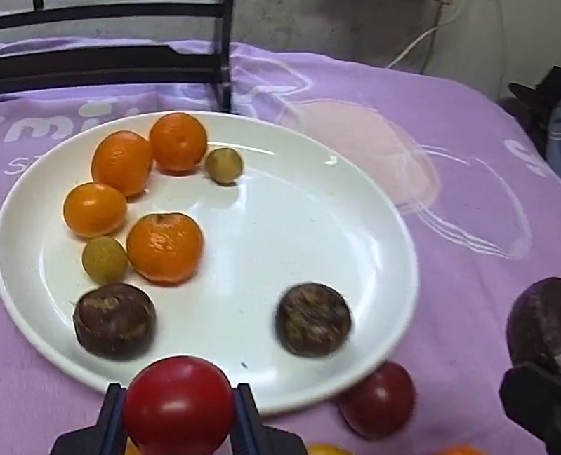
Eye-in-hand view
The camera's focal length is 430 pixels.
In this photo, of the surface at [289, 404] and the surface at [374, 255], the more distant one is the surface at [374, 255].
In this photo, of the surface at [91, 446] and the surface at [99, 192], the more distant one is the surface at [99, 192].
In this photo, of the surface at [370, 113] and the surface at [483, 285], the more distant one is the surface at [370, 113].
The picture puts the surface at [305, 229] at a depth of 0.301 m.
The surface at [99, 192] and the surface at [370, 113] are 0.304 m apart.
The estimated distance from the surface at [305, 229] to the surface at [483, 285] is 0.145 m.
